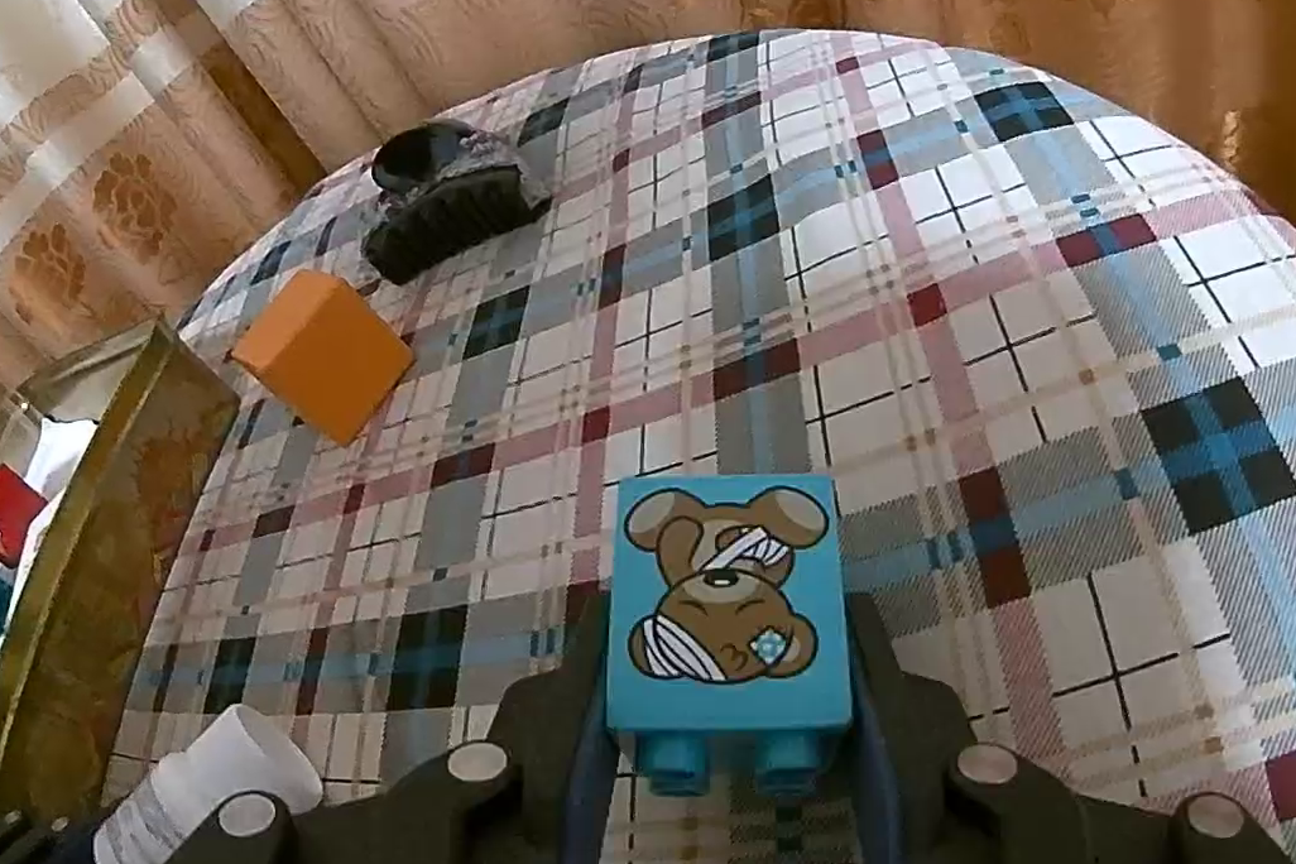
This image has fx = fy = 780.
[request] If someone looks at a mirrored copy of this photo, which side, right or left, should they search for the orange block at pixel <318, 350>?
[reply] Right
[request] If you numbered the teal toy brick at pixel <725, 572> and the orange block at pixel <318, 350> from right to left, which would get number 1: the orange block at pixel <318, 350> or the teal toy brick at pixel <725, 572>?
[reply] The teal toy brick
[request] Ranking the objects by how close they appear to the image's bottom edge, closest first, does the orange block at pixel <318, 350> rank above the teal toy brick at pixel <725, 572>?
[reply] No
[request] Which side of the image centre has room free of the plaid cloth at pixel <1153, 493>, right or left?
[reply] Left
